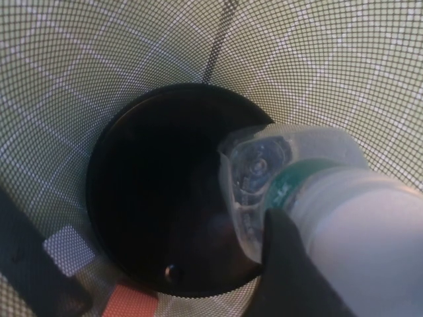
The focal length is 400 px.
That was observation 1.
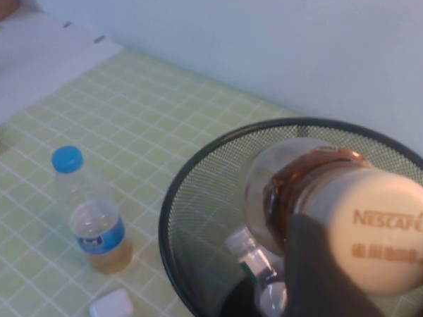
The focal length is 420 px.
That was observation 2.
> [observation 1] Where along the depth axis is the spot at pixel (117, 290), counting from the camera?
32.8 centimeters.
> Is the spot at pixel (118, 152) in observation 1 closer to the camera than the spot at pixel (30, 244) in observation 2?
Yes.
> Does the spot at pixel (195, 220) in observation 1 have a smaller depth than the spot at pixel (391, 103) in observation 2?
Yes.
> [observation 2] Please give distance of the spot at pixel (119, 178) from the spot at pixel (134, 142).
9.9 centimeters.
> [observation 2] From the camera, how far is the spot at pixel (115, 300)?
57.4 centimeters.
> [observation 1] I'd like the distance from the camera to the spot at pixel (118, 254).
34.1 centimeters.
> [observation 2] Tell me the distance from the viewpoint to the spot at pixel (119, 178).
76.3 centimeters.
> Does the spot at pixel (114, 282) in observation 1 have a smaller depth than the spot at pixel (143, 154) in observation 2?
Yes.
